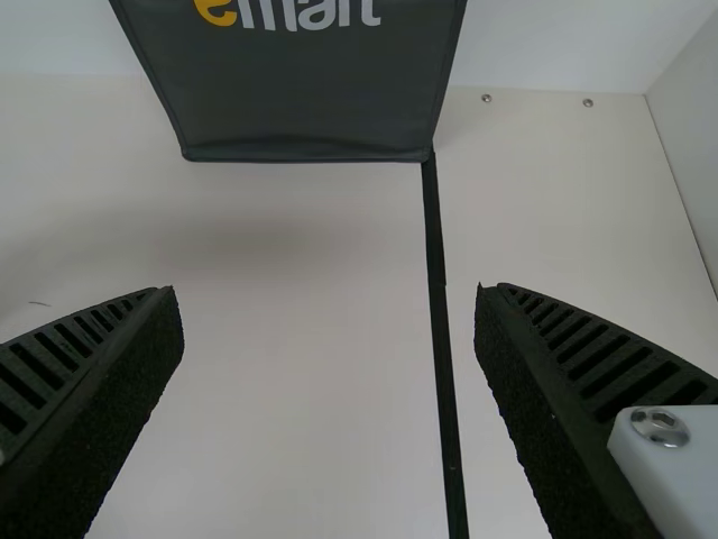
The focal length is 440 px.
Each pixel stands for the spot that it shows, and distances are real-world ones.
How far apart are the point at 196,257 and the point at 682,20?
620 mm

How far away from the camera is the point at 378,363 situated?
434 mm

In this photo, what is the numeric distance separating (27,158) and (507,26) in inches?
23.23

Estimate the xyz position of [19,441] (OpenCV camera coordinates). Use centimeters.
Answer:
(-5.0, 2.6, 6.5)

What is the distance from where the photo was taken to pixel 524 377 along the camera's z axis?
0.277 feet

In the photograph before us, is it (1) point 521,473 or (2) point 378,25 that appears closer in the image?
(2) point 378,25

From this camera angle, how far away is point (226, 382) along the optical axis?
0.419 metres

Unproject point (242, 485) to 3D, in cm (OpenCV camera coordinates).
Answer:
(-10.2, 18.9, 38.3)

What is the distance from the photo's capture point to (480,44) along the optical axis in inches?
21.24

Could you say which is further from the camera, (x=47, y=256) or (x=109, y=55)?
(x=109, y=55)

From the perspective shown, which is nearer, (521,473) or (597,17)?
(521,473)

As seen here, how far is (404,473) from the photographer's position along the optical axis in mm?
393

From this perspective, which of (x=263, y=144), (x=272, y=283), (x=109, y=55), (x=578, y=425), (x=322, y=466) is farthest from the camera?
(x=109, y=55)

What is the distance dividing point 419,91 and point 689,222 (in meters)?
0.367

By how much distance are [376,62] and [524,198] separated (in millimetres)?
243

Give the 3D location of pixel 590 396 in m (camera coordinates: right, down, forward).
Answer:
(0.040, 0.022, 0.076)

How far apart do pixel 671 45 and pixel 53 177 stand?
2.500ft

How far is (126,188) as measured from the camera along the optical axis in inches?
19.87

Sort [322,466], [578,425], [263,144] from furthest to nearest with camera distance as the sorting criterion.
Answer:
[263,144]
[322,466]
[578,425]

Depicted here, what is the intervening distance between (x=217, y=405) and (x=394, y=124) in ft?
1.119

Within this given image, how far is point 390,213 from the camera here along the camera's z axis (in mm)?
506

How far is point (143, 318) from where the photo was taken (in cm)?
9.6

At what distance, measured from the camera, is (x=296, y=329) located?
0.444 m
